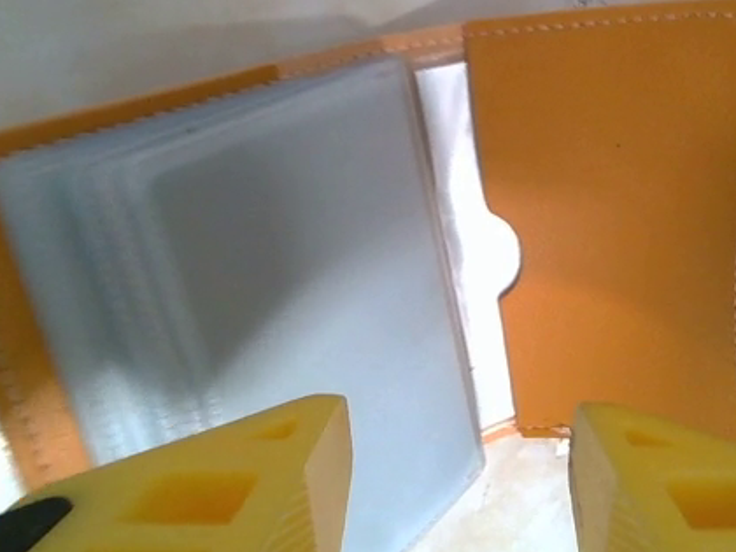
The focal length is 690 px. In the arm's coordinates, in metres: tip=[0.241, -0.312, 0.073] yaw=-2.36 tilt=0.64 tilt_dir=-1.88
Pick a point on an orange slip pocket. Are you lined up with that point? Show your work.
Orange slip pocket: at (626, 211)
Spot straight below the gripper: (347, 339)
Error right in the image: about 0.056 m
Error up in the image: about 0.020 m
Image right, in the arm's axes = (cos(yaw), sin(yaw)) = (cos(-2.36), sin(-2.36)) = (-0.710, -0.704)
Image up, in the arm's axes = (-sin(yaw), cos(yaw)) = (0.704, -0.710)
Move = error right * image right + error up * image up = 0.056 * (-0.710, -0.704) + 0.020 * (0.704, -0.710) = (-0.026, -0.054) m
Goal = tip + move = (0.241, -0.312) + (-0.026, -0.054) = (0.215, -0.366) m
Length of the move = sqrt((-0.026)^2 + (-0.054)^2) = 0.060 m
Lined up (within 0.02 m)? 0.060 >= 0.02, so no
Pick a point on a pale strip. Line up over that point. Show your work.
Pale strip: at (465, 228)
Spot straight below the gripper: (347, 339)
Error right in the image: about 0.039 m
Error up in the image: about 0.012 m
Image right, in the arm's axes = (cos(yaw), sin(yaw)) = (cos(-2.36), sin(-2.36)) = (-0.710, -0.704)
Image up, in the arm's axes = (-sin(yaw), cos(yaw)) = (0.704, -0.710)
Move = error right * image right + error up * image up = 0.039 * (-0.710, -0.704) + 0.012 * (0.704, -0.710) = (-0.019, -0.036) m
Goal = tip + move = (0.241, -0.312) + (-0.019, -0.036) = (0.222, -0.348) m
Length of the move = sqrt((-0.019)^2 + (-0.036)^2) = 0.041 m
Lined up before the move (within 0.02 m)? 0.041 >= 0.02, so no
